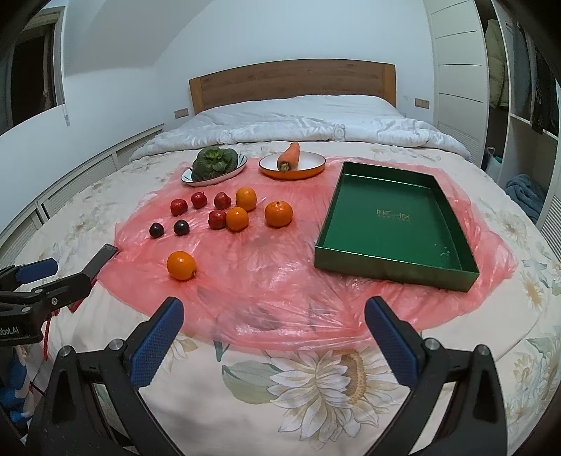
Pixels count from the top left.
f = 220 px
> Let me know the depth of the crinkled pink plastic sheet at x=258, y=292.
~0.241m
> Which is at less depth: the flowered bedspread at x=219, y=398 or the carrot at x=287, y=162?
The flowered bedspread
> Hey, how wide's the orange at x=277, y=211?
~0.044m
